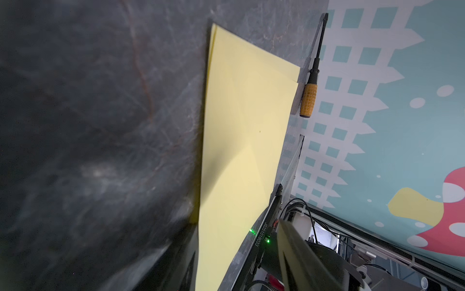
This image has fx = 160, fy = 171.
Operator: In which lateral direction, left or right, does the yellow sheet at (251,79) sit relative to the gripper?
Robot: right
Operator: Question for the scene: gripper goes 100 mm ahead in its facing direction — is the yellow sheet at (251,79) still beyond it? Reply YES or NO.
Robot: NO
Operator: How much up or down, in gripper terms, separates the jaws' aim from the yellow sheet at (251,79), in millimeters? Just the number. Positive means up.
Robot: +74
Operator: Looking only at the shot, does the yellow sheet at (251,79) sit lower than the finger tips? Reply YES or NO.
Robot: NO
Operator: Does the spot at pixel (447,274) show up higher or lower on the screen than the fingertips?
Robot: lower
